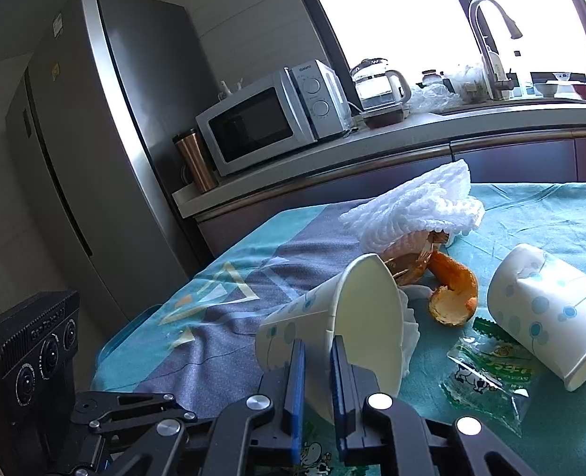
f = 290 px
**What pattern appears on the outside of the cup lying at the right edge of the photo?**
Light blue dots

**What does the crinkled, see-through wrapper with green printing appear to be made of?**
Clear plastic

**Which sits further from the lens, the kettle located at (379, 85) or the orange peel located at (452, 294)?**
the kettle

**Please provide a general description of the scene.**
The photo shows a tilted view of a kitchen, with a black gripper reaching over a table covered by a blue patterned cloth. Pale cups lie on their sides among an orange peel, crumpled white material and a clear wrapper with green printing. Behind the table are a tall grey fridge and a counter holding a microwave, a kettle and a sink with a curved tap beneath bright windows.

